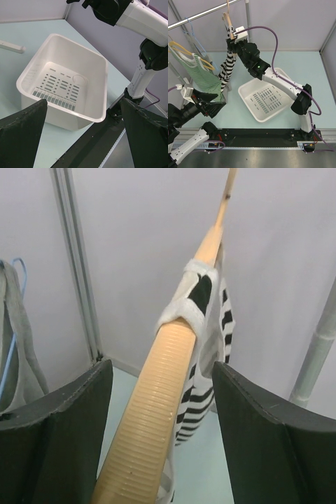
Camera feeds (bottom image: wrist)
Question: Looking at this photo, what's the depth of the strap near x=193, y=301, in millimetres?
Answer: 166

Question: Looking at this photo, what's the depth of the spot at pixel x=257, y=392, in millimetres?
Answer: 98

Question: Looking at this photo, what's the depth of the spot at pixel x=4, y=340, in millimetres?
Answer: 322

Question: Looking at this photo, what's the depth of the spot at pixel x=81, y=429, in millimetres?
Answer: 76

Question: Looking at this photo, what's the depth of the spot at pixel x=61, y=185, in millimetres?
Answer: 552

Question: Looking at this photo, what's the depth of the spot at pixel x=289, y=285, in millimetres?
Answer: 444

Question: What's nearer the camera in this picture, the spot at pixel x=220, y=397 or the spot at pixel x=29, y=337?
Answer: spot at pixel x=220, y=397

